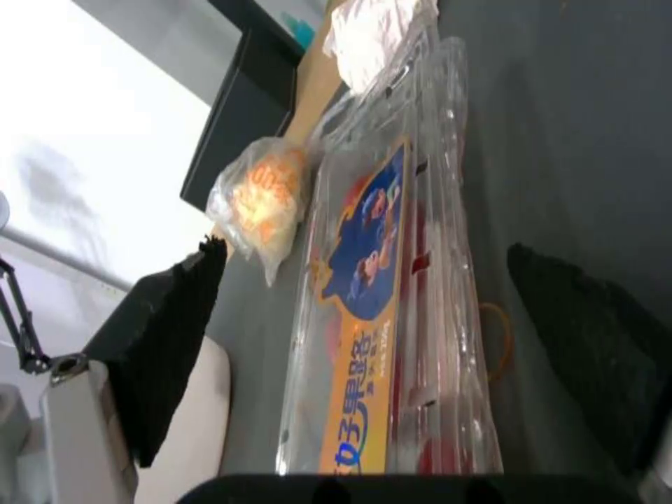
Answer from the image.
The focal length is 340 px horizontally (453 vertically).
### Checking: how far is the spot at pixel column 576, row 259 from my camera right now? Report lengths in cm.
11.6 centimetres

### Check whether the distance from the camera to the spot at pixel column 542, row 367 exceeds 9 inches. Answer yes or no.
no

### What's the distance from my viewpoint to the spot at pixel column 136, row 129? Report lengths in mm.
660 millimetres

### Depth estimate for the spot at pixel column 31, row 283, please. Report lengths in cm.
87.3 centimetres

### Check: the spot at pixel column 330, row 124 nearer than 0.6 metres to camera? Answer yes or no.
yes

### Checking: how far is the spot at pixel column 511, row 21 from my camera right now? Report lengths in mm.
175 millimetres

